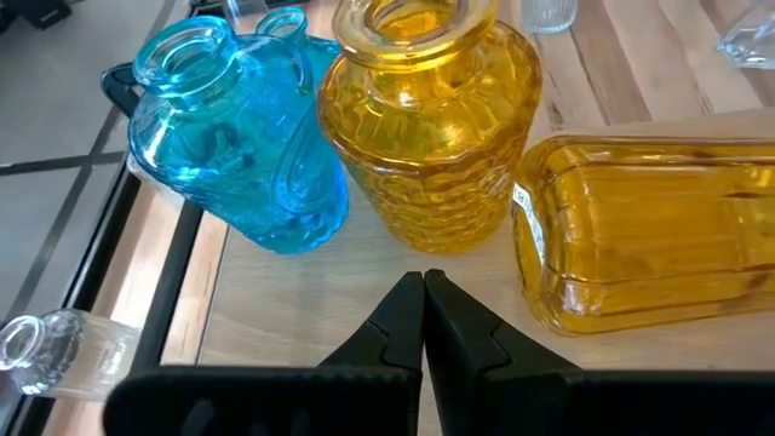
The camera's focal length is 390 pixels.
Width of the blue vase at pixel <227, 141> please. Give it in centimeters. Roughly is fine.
Somewhere near 7 cm.
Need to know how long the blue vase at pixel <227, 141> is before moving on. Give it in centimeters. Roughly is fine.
Estimated 9 cm.
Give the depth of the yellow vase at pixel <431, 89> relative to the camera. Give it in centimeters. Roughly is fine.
About 11 cm.
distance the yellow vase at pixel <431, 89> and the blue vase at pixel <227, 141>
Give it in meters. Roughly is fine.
It's about 0.07 m.
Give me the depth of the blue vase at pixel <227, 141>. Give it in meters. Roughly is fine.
0.13 m from the camera.
